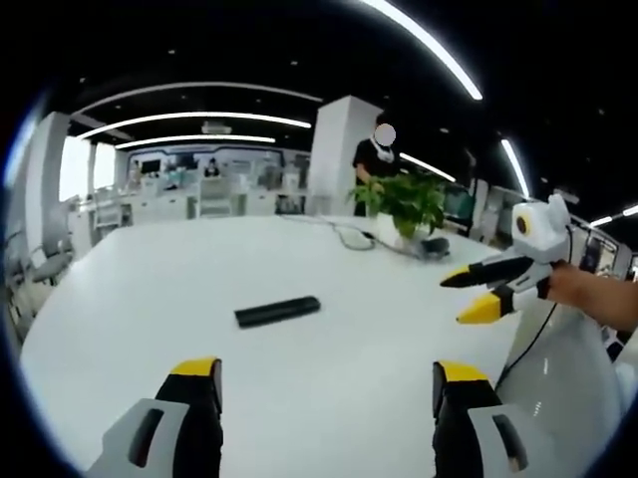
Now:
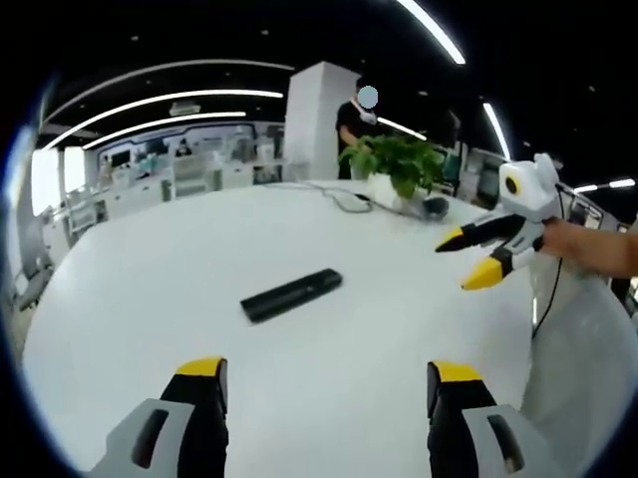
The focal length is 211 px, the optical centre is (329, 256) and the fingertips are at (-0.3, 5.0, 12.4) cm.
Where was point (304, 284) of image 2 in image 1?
[291, 304]
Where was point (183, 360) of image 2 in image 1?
[179, 361]
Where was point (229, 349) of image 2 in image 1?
[225, 352]
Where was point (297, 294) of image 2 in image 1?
[284, 311]
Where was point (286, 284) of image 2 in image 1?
[277, 303]
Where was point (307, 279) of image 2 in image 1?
[294, 301]
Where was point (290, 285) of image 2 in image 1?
[280, 304]
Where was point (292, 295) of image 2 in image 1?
[280, 311]
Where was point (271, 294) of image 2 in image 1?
[262, 309]
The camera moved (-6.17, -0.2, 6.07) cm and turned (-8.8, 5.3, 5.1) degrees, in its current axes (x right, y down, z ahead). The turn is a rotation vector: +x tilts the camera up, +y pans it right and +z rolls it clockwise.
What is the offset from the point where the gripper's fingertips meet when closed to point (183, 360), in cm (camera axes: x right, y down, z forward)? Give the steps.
In image 1: (179, 361)
Lens distortion: too large to triangulate
Depth by eye ≈ 16.3 cm
Right of the camera ≈ -15.4 cm
Down from the camera ≈ 11.1 cm
Offset = (right, down, depth) - fingertips = (-15.4, 11.1, 16.3) - (-0.3, 5.0, 12.4) = (-15.1, 6.1, 3.9) cm
Between the fingers? no
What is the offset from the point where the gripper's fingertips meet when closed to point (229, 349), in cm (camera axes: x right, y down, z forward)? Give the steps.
In image 1: (225, 352)
Lens distortion: too large to triangulate
Depth by eye ≈ 19.1 cm
Right of the camera ≈ -10.6 cm
Down from the camera ≈ 9.9 cm
Offset = (right, down, depth) - fingertips = (-10.6, 9.9, 19.1) - (-0.3, 5.0, 12.4) = (-10.3, 4.9, 6.7) cm
Between the fingers? no
